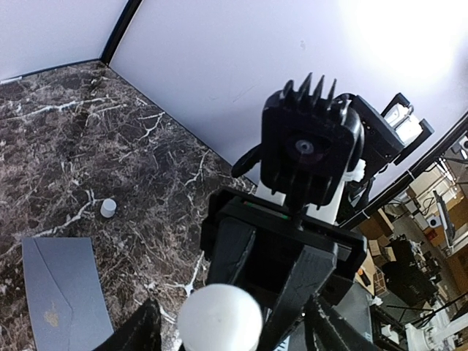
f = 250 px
1. With equal real widths, which would appear narrower in the image: the envelope or the white round cap at (220, 317)?
The envelope
2. Looking from the camera, where would a wedge on the white round cap at (220, 317) stop it from drifting sideways into the envelope, left or right?
Left
3. Which would a vertical shutter slit moving right-to-left across the frame expose first, the envelope or the white round cap at (220, 317)?
The white round cap
4. A gripper starting at the camera moves straight at a fixed speed. Which of the white round cap at (220, 317) or the envelope takes less time to reach?
The white round cap
